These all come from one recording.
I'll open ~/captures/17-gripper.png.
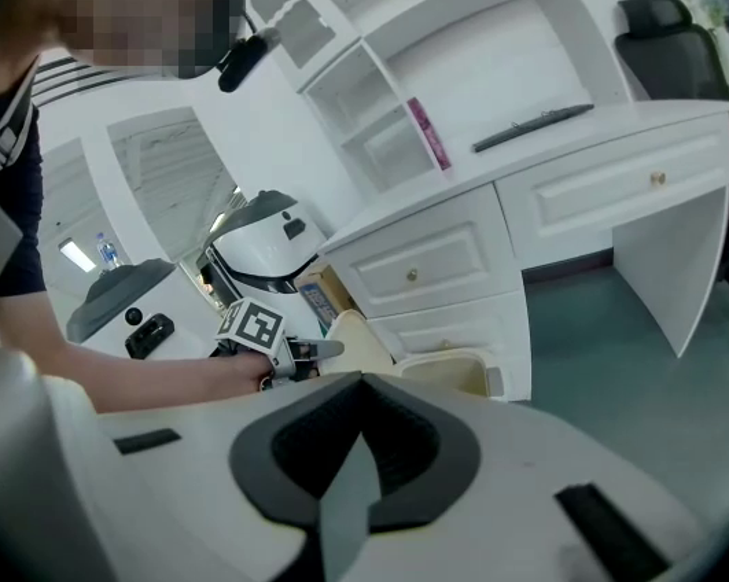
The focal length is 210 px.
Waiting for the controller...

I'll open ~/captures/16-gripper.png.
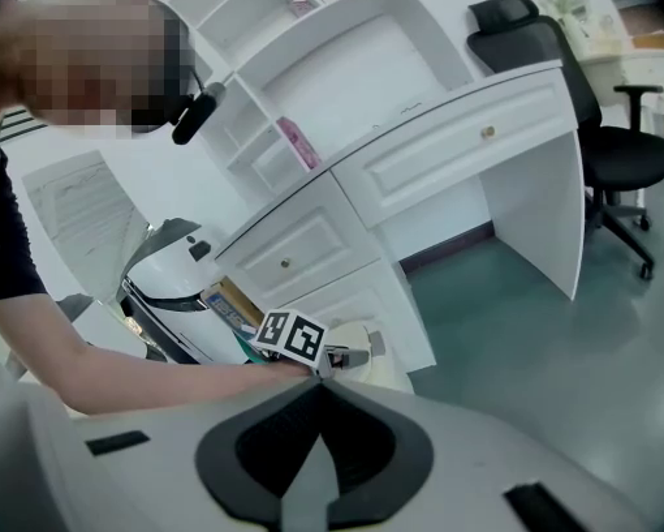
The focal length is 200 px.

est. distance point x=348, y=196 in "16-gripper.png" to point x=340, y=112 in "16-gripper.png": 28 inches
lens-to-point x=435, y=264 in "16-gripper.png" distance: 45 inches
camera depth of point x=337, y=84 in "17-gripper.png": 23 inches
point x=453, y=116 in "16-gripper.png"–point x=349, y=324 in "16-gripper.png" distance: 20 inches
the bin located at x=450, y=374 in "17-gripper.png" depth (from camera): 21 inches
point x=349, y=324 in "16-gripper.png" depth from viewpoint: 20 inches
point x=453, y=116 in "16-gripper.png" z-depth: 11 inches
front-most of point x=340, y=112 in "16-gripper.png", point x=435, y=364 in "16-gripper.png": point x=435, y=364 in "16-gripper.png"
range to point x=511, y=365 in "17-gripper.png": 20 inches
